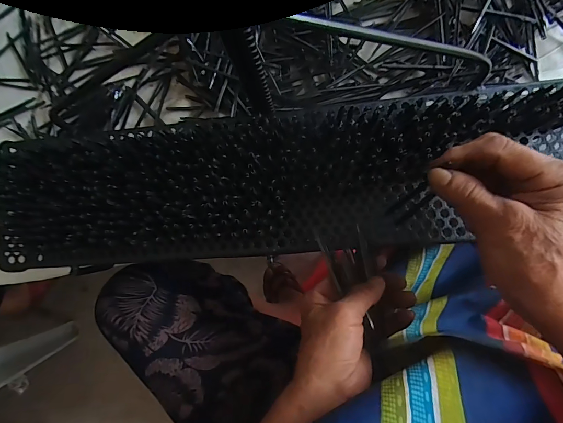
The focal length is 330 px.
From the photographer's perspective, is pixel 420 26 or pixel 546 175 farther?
pixel 420 26

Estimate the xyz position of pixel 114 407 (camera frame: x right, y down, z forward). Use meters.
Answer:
(-0.584, 0.682, 1.148)

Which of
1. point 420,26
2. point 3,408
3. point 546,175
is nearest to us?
point 546,175

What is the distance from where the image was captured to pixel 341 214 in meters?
0.325

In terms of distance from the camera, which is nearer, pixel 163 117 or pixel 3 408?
pixel 163 117

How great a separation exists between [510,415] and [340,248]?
0.538 ft

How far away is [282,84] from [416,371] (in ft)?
1.104

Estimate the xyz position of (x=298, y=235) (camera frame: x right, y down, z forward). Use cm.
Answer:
(1.6, 2.3, 32.7)

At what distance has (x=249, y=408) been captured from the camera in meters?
0.369

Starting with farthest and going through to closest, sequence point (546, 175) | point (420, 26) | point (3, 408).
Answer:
point (3, 408) > point (420, 26) > point (546, 175)

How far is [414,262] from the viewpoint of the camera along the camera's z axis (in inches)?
15.70

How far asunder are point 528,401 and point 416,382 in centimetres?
6.7

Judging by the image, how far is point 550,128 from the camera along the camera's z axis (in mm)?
317

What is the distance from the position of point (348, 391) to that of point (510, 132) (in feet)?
0.901

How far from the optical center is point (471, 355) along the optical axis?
0.263m

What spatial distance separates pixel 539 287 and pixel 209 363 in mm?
319

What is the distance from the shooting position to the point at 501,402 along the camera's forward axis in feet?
0.727

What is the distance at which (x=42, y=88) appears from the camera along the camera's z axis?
444 mm

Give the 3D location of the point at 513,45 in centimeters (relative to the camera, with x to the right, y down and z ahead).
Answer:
(25.9, -18.6, 38.4)

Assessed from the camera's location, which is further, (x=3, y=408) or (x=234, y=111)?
(x=3, y=408)

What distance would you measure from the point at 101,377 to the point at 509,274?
1318 mm

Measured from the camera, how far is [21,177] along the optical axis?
32.7 cm

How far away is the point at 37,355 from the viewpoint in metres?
0.947
